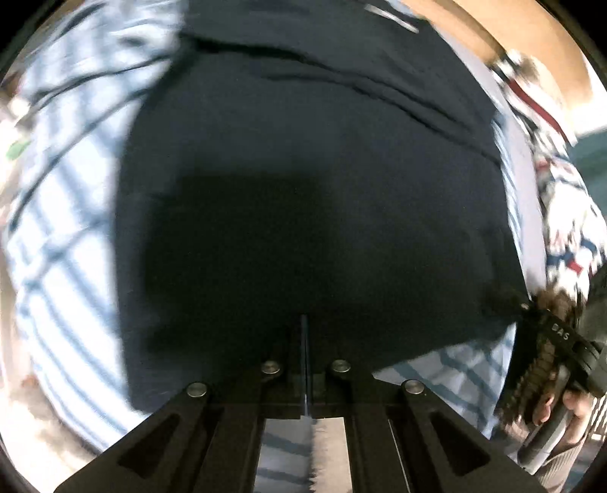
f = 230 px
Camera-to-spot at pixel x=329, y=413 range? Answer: I'd say 0.062 metres.
